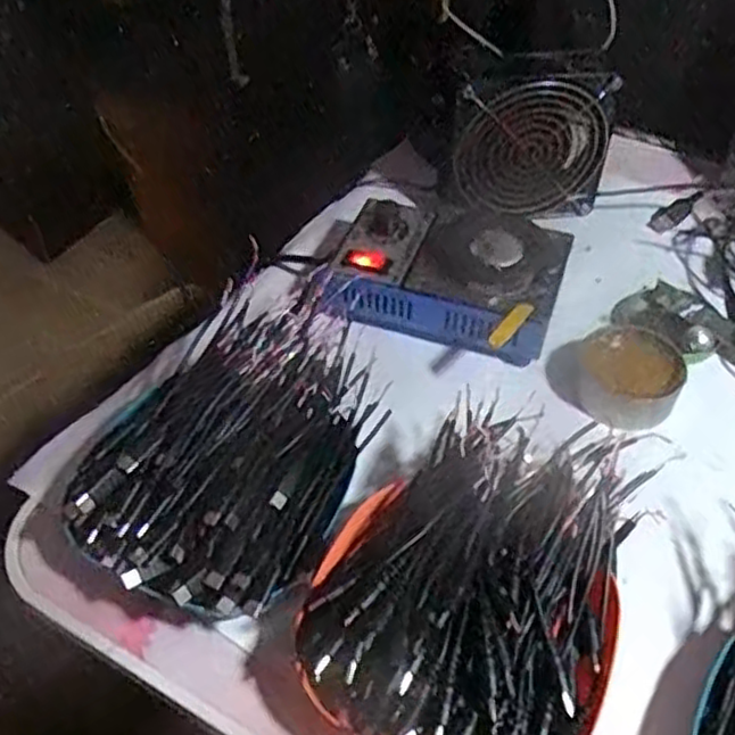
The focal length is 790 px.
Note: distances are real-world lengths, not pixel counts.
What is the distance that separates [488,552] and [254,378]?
0.159 metres

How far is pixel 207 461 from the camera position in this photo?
1.305ft

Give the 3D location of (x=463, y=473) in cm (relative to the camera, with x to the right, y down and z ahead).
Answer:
(4.7, 5.2, 38.5)

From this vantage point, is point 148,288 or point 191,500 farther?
point 148,288

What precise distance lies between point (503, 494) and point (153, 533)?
0.169m

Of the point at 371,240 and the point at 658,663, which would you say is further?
the point at 371,240

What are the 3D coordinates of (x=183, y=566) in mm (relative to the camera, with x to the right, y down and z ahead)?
(-87, 95, 375)

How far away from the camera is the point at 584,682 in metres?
0.343

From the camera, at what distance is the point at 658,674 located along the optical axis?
37.7cm

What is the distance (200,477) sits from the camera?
39.2 centimetres

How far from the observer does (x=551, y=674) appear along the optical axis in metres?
0.341

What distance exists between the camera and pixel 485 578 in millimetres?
348

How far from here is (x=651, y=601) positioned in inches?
15.76

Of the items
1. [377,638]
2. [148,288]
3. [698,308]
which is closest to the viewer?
[377,638]

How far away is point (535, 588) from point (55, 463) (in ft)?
0.918

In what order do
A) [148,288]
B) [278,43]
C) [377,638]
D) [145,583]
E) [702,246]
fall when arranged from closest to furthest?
[377,638] < [145,583] < [702,246] < [278,43] < [148,288]

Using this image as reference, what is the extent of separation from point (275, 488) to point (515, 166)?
0.316 m

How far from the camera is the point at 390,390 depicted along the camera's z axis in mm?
455

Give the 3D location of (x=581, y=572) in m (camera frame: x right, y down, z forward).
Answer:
(0.100, 0.096, 0.368)

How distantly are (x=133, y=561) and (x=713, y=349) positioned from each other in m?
0.379

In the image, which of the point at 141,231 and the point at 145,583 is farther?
the point at 141,231

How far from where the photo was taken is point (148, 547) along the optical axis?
0.372m
